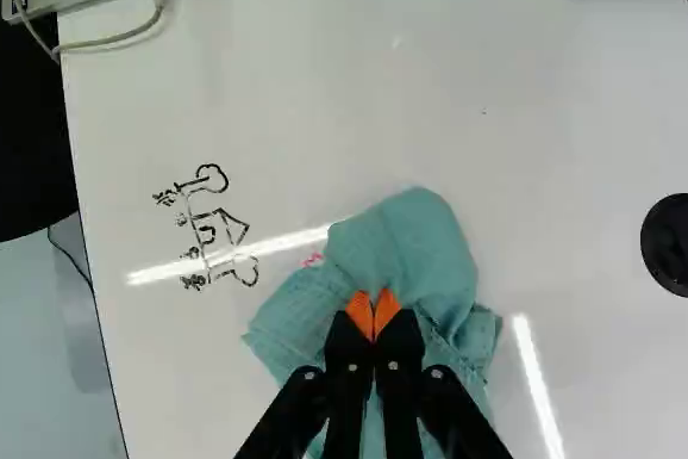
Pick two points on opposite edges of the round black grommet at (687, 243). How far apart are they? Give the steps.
True size ≈ 9.1 cm
Edge pixels: (687, 193), (687, 297)
Apparent size = 297 - 193 = 104 px
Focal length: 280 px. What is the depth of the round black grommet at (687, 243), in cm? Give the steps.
Depth = focal length * true size / apparent size = 280 * 9.1 / 104 = 24.5 cm
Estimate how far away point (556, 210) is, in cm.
24.3
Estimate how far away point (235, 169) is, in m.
0.243
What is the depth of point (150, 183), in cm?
24.0
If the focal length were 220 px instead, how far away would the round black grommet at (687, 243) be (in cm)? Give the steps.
Depth = focal length * true size / apparent size = 220 * 9.1 / 104 = 19.2 cm
